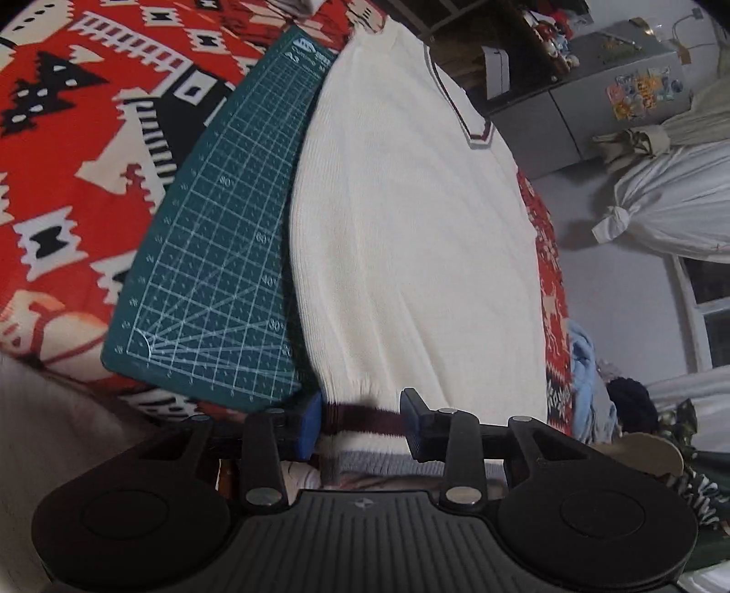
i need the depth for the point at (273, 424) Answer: I'd estimate 3.8 inches.
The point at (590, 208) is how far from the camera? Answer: 56.4 inches from the camera.
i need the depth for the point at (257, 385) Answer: Close to 5.9 inches.
